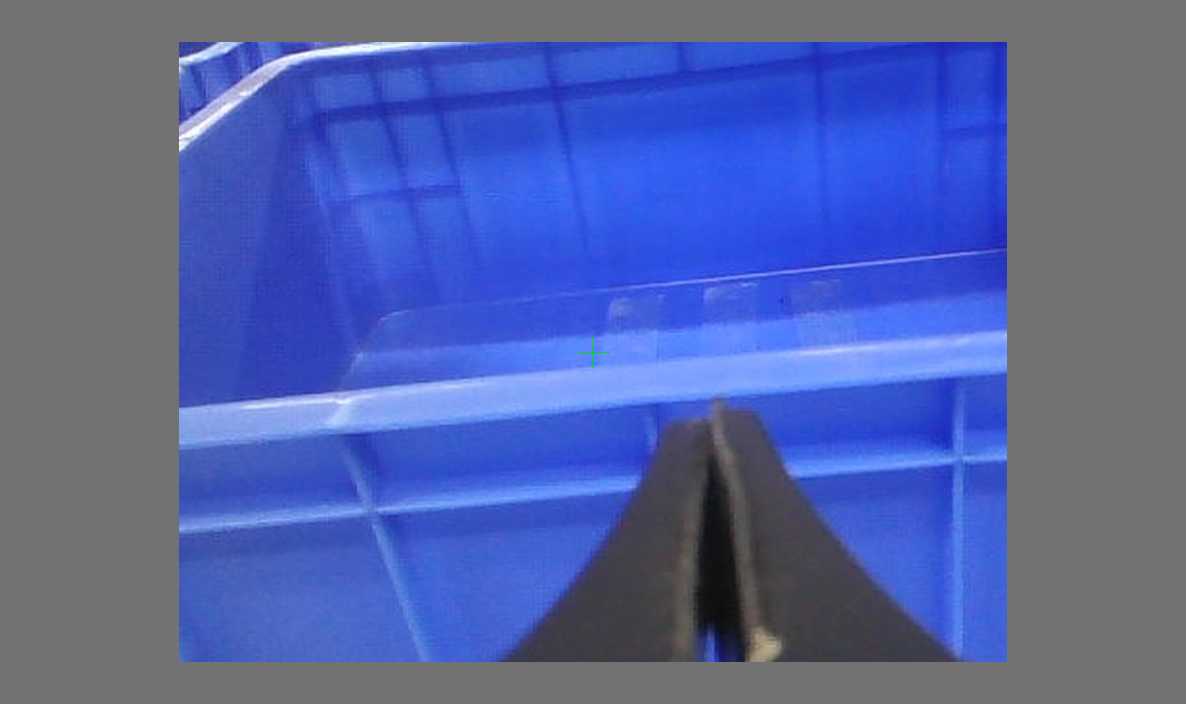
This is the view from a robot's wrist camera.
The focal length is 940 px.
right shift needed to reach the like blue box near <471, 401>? no
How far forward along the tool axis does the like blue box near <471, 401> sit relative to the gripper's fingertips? 8.9 cm
